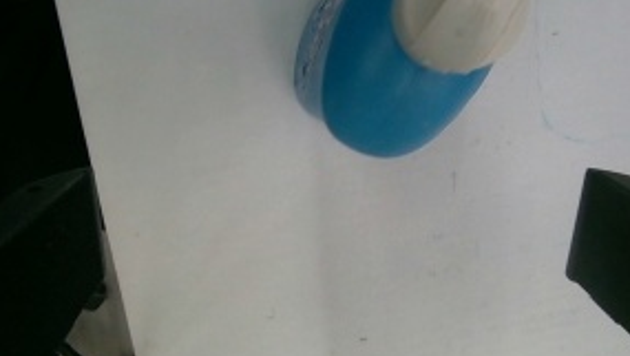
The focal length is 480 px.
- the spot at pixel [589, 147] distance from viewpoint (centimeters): 33.5
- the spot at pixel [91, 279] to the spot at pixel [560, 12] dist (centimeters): 32.5
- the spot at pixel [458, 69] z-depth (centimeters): 12.9
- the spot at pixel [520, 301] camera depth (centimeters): 35.7
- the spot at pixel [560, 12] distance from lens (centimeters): 31.2
